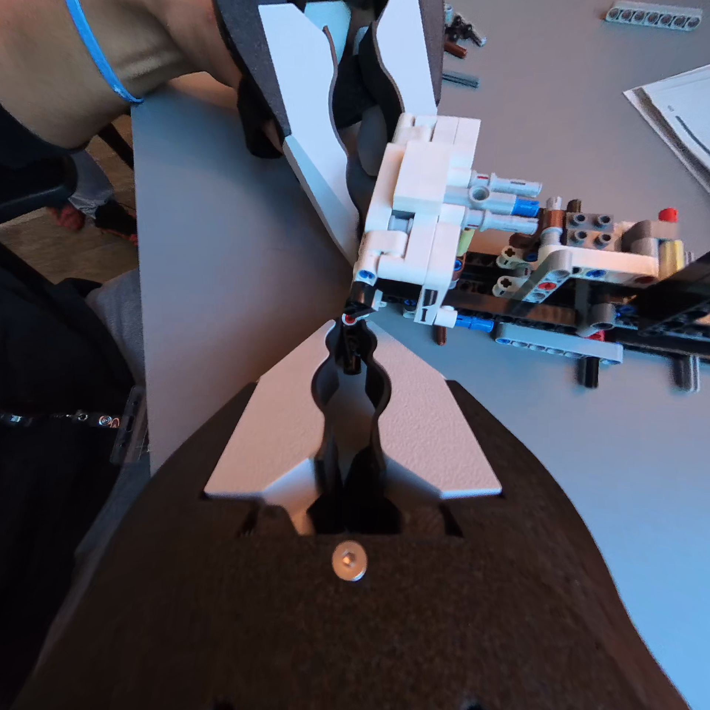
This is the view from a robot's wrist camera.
Find the depth of point 13,696. Tell me briefly.
=> I'd estimate 23.0 cm.
From the camera, how far is point 91,288? Tell me briefly.
=> Close to 37.4 cm.
In this picture, how far from the camera is point 613,556? Tell me briefly.
=> 11.9 cm or so.
